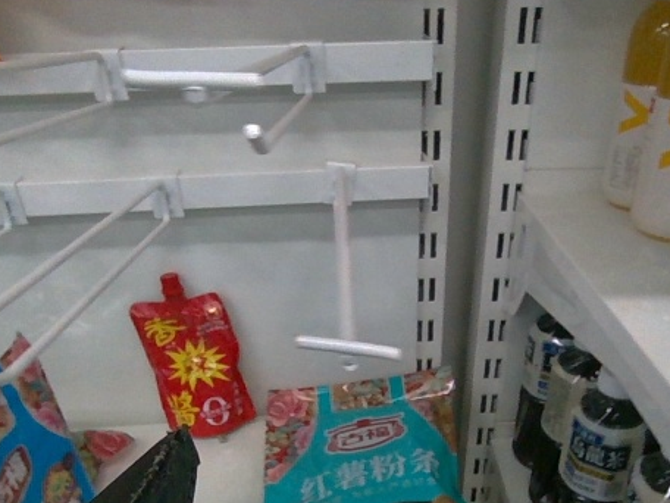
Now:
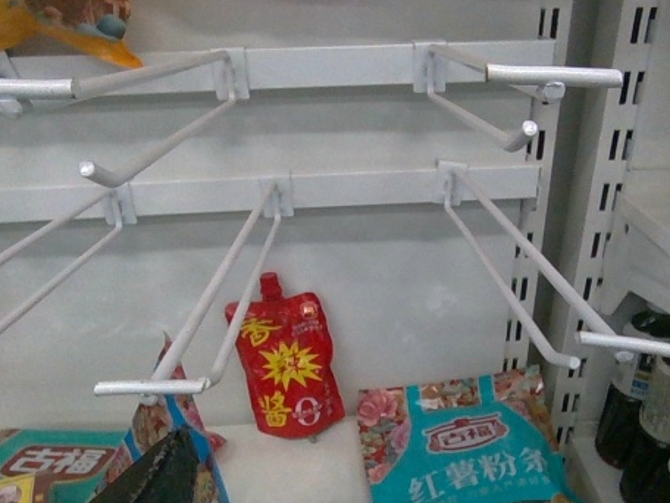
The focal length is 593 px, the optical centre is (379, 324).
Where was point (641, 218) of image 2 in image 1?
[532, 219]
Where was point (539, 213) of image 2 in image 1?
[441, 214]
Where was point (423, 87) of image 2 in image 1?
[302, 88]
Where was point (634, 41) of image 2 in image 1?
[521, 42]
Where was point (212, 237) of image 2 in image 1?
[110, 238]
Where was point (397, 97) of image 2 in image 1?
[286, 98]
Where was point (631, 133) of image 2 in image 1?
[526, 133]
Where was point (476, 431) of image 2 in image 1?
[375, 432]
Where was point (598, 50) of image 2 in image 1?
[494, 51]
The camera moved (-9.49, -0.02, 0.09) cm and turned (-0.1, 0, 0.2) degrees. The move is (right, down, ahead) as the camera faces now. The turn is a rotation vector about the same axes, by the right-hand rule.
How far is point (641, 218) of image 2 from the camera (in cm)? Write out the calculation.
Same point in image 1: (532, 219)
Lens distortion: small
With the camera's turn undone = (532, 219) rotated by (0.1, 0, -0.2) degrees = (532, 217)
Parallax in x = 532 − 641 = -109 px
Pixels from centre = 532 − 379 = 153 px
Depth = (focal length × move right − pixels from centre × move ahead) ÷ parallax = (593 × (-9.49) − 153 × 0.09) ÷ (-109) = (-5627.57 − 13.77) ÷ (-109) = -5641.34 ÷ (-109) = 51.8 cm
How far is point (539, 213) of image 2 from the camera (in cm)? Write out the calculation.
Same point in image 1: (441, 214)
Lens distortion: small
With the camera's turn undone = (441, 214) rotated by (0.1, 0, -0.2) degrees = (441, 213)
Parallax in x = 441 − 539 = -98 px
Pixels from centre = 441 − 379 = 62 px
Depth = (focal length × move right − pixels from centre × move ahead) ÷ parallax = (593 × (-9.49) − 62 × 0.09) ÷ (-98) = (-5627.57 − 5.58) ÷ (-98) = -5633.15 ÷ (-98) = 57.5 cm
